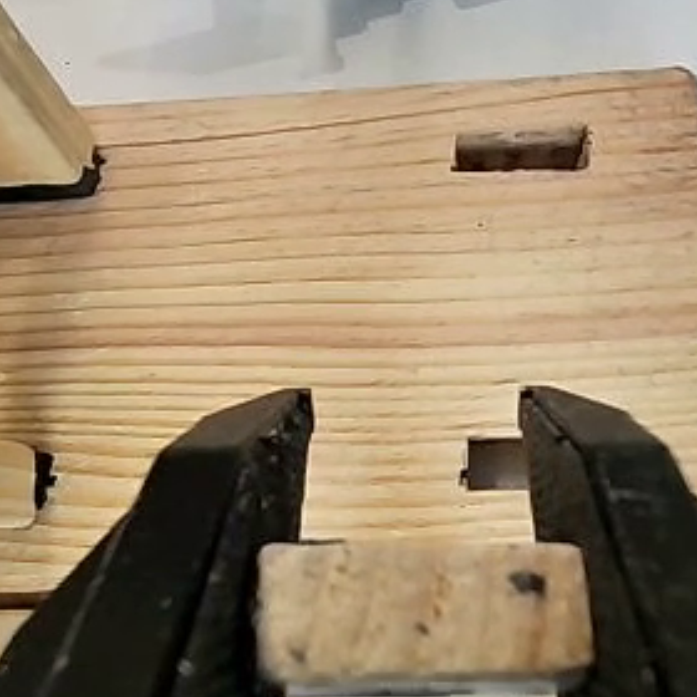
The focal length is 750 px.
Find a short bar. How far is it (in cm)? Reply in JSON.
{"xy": [419, 616], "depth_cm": 6.8}
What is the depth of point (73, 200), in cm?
19.1
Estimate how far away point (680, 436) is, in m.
0.157
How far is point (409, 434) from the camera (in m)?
0.161
